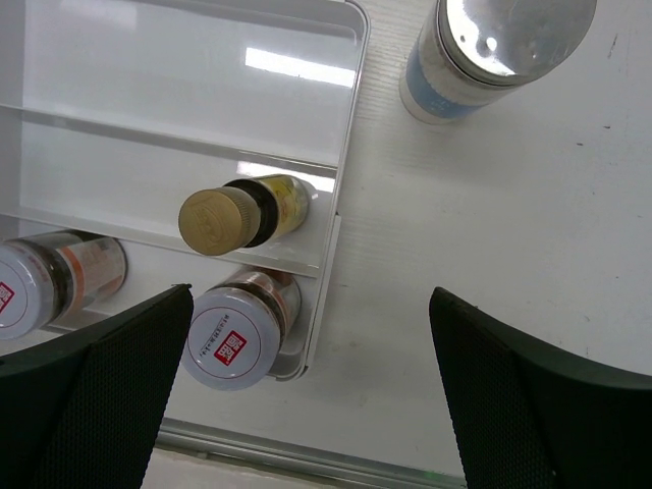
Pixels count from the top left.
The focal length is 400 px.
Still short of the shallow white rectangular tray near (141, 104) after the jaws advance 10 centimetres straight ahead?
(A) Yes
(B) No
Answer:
(A) Yes
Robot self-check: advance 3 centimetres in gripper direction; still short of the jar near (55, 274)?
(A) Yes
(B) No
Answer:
(A) Yes
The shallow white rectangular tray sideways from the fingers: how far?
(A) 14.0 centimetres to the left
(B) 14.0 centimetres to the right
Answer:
(A) 14.0 centimetres to the left
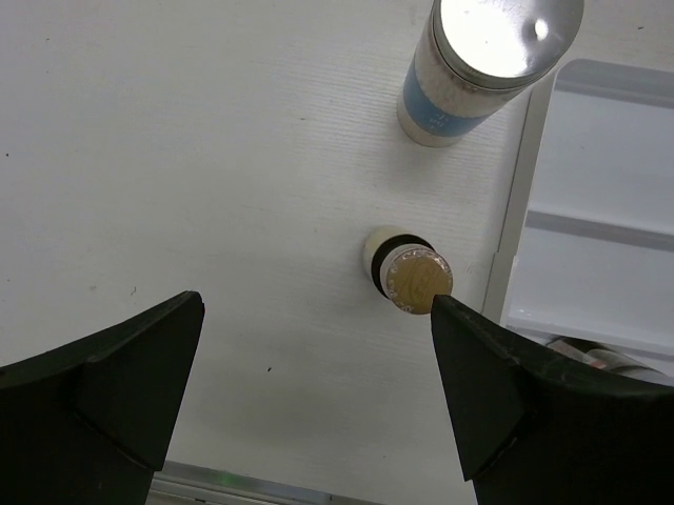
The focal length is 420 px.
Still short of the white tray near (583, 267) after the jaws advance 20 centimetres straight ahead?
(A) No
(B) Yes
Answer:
(A) No
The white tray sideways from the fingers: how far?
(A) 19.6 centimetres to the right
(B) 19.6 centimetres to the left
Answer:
(A) 19.6 centimetres to the right
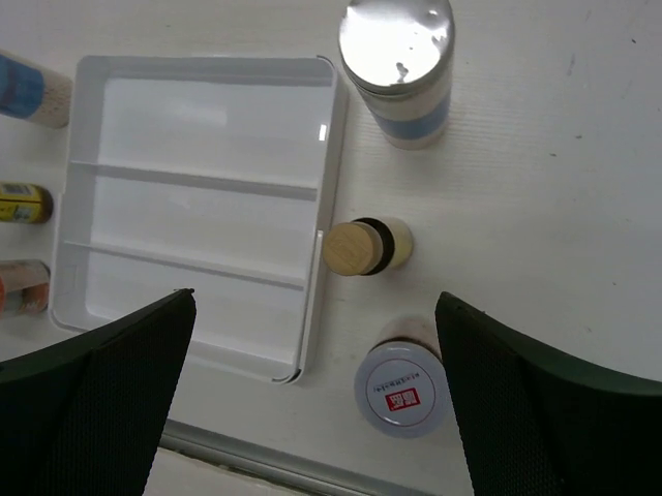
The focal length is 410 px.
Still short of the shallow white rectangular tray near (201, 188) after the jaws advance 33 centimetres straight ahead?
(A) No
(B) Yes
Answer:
(A) No
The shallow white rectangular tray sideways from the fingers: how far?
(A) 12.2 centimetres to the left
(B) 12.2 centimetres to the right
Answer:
(A) 12.2 centimetres to the left
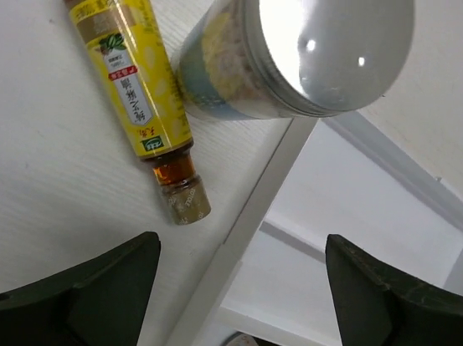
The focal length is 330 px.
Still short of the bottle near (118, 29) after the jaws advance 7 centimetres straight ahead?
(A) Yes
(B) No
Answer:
(A) Yes
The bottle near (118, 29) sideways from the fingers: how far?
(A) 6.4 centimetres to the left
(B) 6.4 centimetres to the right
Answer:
(A) 6.4 centimetres to the left
